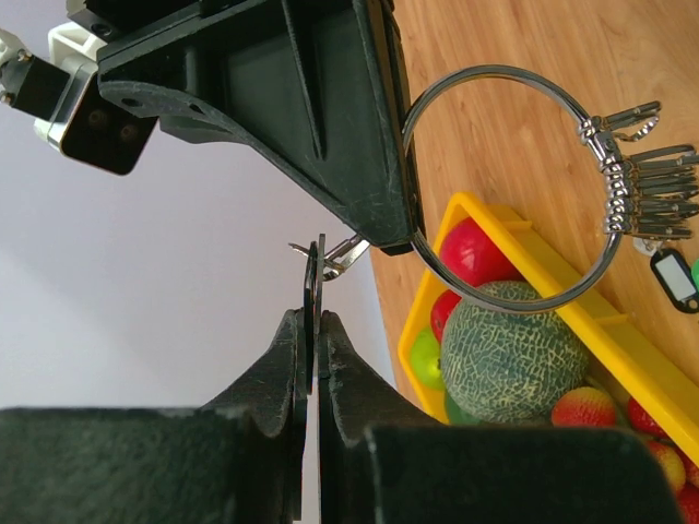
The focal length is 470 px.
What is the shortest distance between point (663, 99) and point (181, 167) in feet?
2.285

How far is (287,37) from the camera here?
0.148 metres

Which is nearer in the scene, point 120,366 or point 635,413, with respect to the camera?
point 635,413

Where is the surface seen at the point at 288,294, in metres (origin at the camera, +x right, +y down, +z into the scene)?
(-0.104, 0.054, 0.792)

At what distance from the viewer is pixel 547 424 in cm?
35.9

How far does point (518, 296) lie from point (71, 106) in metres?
0.322

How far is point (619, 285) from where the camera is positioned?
38.1 cm

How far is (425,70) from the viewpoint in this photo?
63.1 centimetres

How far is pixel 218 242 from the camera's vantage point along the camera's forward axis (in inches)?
30.92

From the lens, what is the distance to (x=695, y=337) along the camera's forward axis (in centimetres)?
33.1

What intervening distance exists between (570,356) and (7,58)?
1.231 feet

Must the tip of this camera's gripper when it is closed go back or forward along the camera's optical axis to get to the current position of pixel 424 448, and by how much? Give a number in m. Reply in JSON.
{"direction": "back", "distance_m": 0.117}

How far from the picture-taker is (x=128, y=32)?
0.516ft

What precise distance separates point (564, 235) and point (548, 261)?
0.125 ft

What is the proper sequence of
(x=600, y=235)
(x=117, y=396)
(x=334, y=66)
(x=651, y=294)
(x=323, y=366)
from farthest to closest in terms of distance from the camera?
(x=117, y=396) → (x=600, y=235) → (x=651, y=294) → (x=334, y=66) → (x=323, y=366)

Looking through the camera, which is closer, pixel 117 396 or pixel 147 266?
pixel 117 396

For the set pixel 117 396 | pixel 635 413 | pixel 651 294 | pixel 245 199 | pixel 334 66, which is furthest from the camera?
pixel 245 199

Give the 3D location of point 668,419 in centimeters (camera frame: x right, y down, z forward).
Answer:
(18.5, 9.2, 28.3)

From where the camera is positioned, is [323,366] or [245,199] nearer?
[323,366]

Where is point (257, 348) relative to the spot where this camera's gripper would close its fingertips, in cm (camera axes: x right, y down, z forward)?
(-13.7, 12.0, 59.7)

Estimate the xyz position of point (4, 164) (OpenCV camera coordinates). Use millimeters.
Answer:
(-555, -158, 718)

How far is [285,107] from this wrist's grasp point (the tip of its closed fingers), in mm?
69

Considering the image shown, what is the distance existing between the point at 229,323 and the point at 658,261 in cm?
58.1

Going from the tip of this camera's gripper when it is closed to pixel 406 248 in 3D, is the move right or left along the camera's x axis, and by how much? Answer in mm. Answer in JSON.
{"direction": "right", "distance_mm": 29}

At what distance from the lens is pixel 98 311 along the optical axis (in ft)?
2.271

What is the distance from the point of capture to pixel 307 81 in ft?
0.462

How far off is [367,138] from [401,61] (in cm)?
3.8
